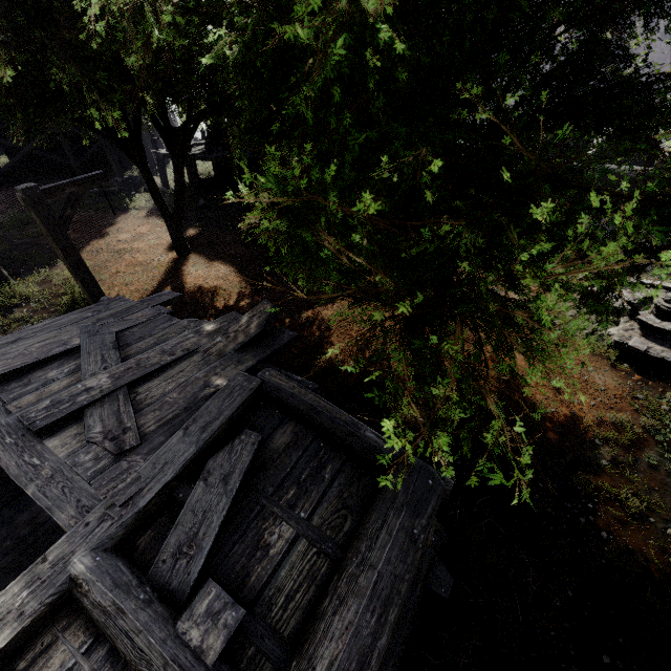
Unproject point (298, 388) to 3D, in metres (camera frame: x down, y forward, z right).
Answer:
(0.62, 3.96, -0.44)

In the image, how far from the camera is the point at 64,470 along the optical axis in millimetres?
3344

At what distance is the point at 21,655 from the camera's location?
2430 millimetres

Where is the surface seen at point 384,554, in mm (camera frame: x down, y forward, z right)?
(1712, 2627, 382)

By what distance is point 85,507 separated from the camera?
3021 millimetres

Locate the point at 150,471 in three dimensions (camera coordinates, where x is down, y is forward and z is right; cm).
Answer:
(131, 323, -178)

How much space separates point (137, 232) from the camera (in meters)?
16.0

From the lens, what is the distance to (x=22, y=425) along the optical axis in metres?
3.84

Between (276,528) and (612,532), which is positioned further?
(612,532)

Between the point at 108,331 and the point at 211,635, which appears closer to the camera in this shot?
the point at 211,635

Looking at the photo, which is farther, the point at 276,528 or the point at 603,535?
the point at 603,535

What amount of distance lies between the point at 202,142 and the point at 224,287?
12747mm

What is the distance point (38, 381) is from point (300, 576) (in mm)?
4261

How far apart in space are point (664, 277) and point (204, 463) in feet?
14.0

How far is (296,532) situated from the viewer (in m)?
3.11

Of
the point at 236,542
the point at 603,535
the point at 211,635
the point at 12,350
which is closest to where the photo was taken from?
the point at 211,635

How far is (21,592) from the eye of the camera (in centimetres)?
256

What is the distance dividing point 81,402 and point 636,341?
478 inches

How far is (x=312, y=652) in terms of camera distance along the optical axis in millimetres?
2252

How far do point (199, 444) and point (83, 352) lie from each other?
290 cm

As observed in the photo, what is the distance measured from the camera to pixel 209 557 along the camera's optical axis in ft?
9.48

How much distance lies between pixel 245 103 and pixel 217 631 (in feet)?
25.3

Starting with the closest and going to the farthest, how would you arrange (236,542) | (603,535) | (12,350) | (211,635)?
(211,635) → (236,542) → (12,350) → (603,535)
